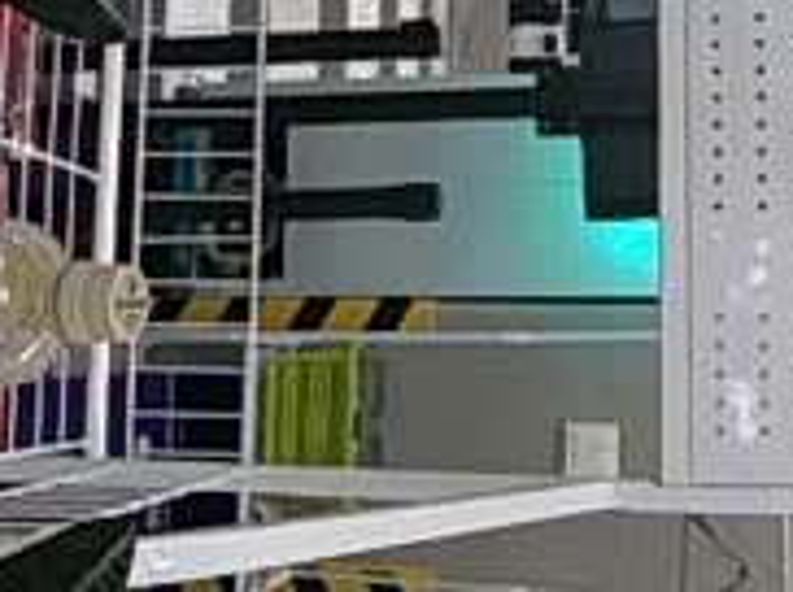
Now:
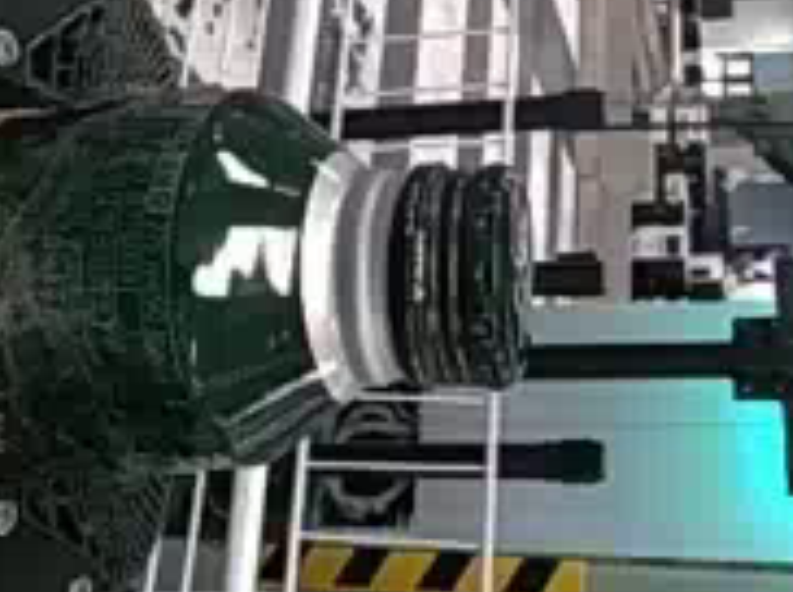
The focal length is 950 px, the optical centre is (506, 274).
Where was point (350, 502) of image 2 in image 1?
[224, 258]
